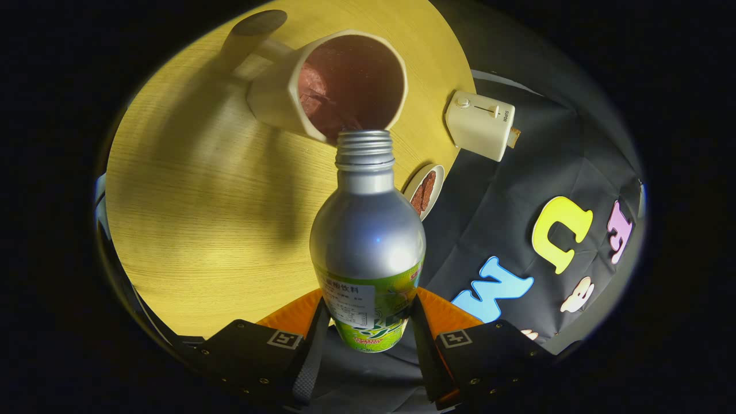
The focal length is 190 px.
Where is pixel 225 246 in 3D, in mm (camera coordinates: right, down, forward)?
(-210, 52, 205)

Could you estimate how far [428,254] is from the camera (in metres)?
0.74

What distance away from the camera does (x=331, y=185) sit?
303 mm

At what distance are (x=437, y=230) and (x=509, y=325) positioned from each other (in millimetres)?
690

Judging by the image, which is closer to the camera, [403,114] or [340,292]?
[340,292]

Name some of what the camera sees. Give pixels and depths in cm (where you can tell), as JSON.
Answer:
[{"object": "coaster", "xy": [426, 190], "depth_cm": 55.3}, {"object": "yellow counter", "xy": [202, 219]}, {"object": "toaster", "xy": [479, 124], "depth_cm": 35.5}, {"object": "cup", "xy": [345, 87]}, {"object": "bottle", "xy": [368, 241], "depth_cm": 7.8}]

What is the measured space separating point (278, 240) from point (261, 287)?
131 millimetres

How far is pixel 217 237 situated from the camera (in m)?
0.19

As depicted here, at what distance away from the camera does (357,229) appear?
7.9 cm

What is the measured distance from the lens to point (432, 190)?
0.59 metres

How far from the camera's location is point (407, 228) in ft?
0.28

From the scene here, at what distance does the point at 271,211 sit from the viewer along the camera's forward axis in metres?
0.24

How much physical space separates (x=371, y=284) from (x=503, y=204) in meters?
0.73

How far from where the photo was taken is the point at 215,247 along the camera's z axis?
19.2 cm

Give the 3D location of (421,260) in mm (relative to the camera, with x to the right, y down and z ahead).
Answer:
(26, 28, 95)

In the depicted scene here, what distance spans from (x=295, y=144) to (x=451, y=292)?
80.4 cm

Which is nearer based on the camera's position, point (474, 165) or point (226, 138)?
point (226, 138)

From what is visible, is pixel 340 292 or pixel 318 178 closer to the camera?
pixel 340 292
